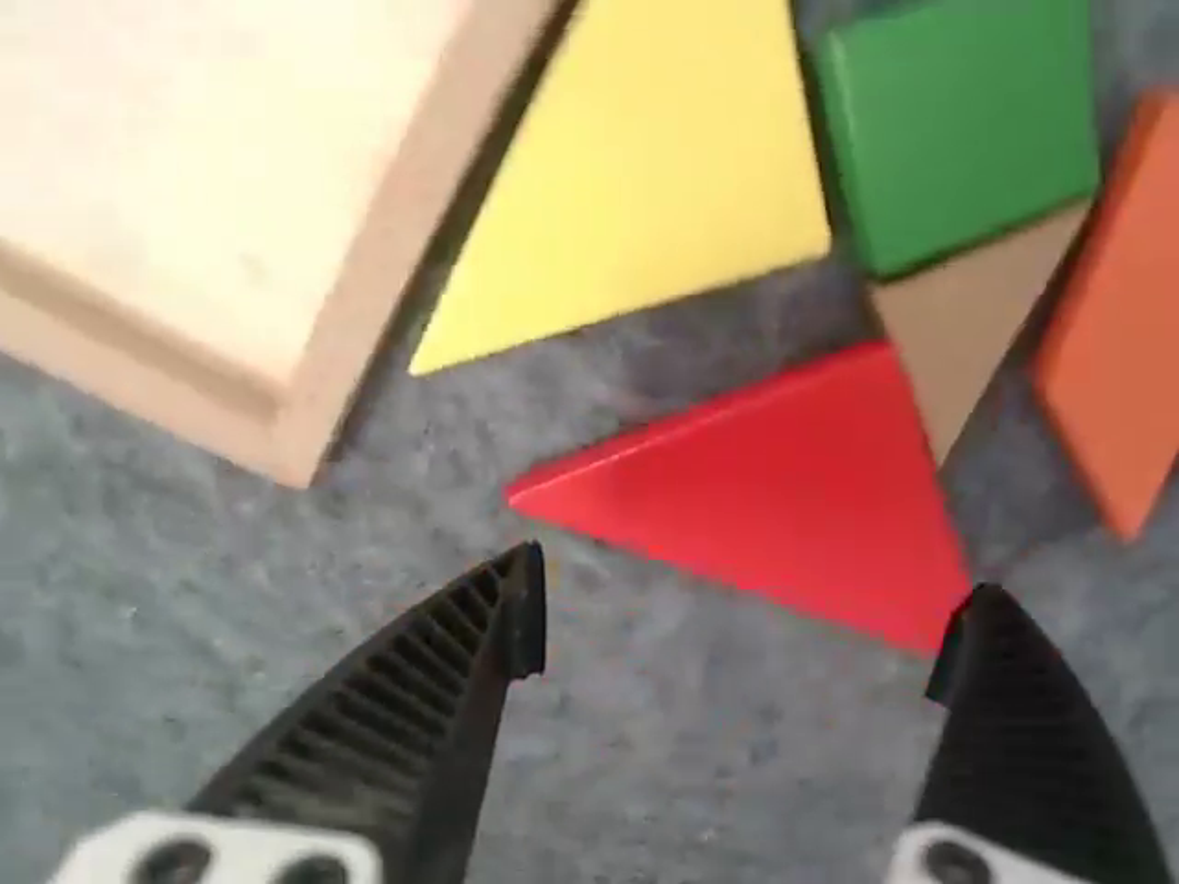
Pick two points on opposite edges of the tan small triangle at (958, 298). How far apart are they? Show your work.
Actual size ≈ 1.9 cm
Opposite edges: (917, 274), (1017, 333)
Size in the image = √((1017 − 917)² + (333 − 274)²) = 116 px
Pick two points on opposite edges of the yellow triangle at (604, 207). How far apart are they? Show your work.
Actual size ≈ 3.8 cm
Opposite edges: (558, 50), (635, 309)
Size in the image = √((635 − 558)² + (309 − 50)²) = 270 px
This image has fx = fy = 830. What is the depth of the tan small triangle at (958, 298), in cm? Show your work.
Distance = focal length × actual size / size in the image = 830 × 1.9 / 116 = 13.6 cm
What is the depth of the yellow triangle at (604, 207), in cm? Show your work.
Distance = focal length × actual size / size in the image = 830 × 3.8 / 270 = 11.7 cm
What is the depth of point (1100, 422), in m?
0.137
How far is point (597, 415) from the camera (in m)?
0.144
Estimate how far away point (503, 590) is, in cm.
11.8
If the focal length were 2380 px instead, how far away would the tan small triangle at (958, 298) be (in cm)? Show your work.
Distance = focal length × actual size / size in the image = 2380 × 1.9 / 116 = 39.0 cm
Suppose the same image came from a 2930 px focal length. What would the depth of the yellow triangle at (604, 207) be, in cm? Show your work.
Distance = focal length × actual size / size in the image = 2930 × 3.8 / 270 = 41.2 cm
